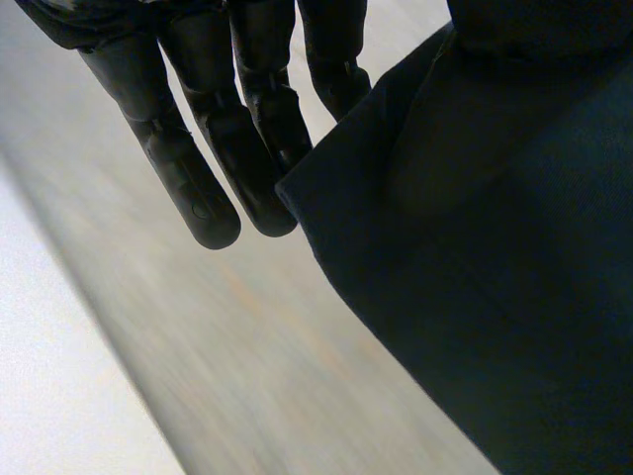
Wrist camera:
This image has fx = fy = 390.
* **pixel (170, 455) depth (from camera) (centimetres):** 56
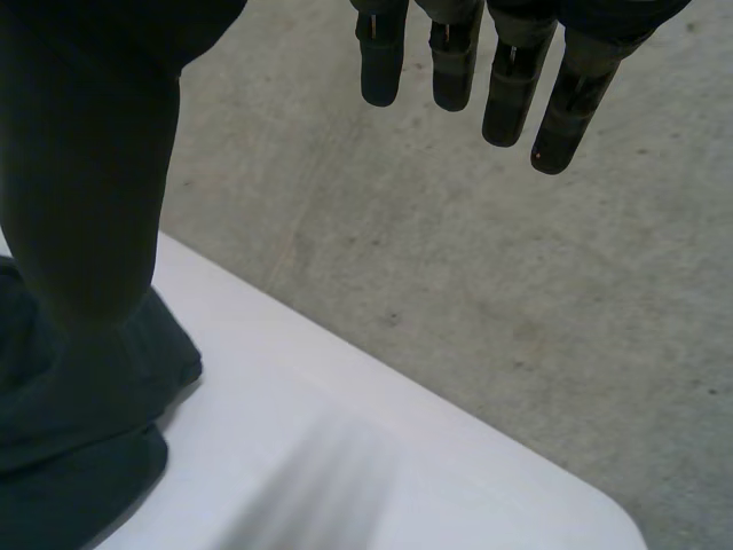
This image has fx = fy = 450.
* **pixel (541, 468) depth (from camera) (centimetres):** 64
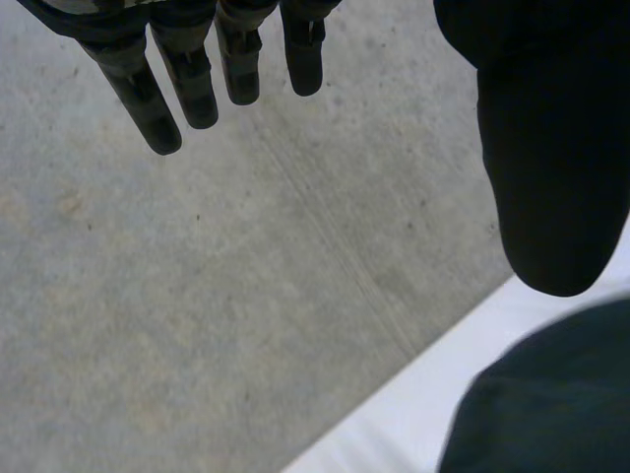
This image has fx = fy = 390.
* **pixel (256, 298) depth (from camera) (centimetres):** 49
